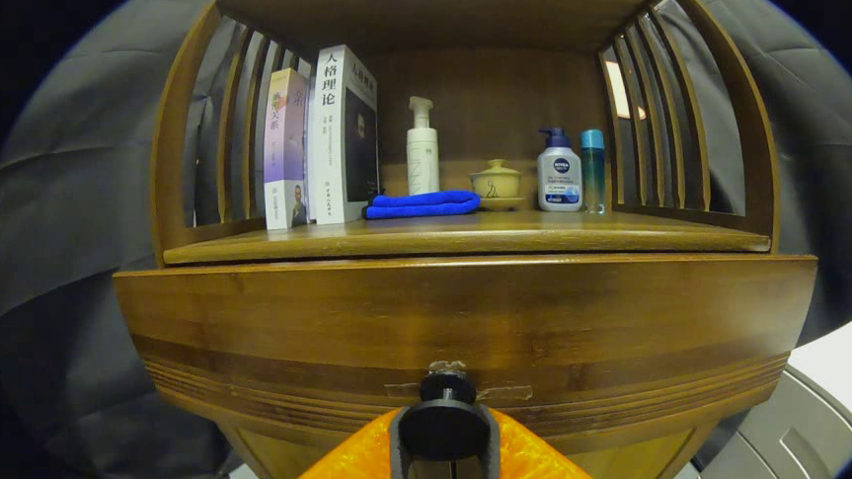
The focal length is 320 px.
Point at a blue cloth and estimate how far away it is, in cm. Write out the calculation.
Position in the image: (450, 200)
Edge pixels: (365, 207), (480, 201)
Size in pixels = √((480 - 365)² + (207 - 201)²) = 115 px
Actual size ≈ 13.7 cm
Depth = focal length × actual size / size in pixels = 320 × 13.7 / 115 = 38.1 cm
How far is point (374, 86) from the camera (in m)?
0.412
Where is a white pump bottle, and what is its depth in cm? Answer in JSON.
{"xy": [420, 141], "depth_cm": 39.7}
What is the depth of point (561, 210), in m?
0.420
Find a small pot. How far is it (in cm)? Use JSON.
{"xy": [495, 184], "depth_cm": 41.6}
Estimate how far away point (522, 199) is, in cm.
43.1
